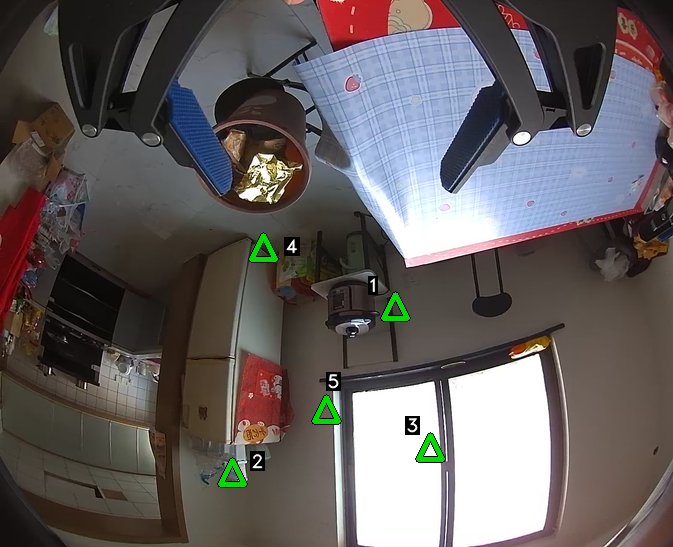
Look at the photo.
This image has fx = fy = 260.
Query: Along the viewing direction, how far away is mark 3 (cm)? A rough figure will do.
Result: 122 cm
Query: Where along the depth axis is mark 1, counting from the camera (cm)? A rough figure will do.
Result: 165 cm
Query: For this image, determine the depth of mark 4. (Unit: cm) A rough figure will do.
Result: 187 cm
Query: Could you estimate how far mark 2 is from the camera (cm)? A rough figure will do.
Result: 103 cm
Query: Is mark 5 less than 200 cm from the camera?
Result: yes
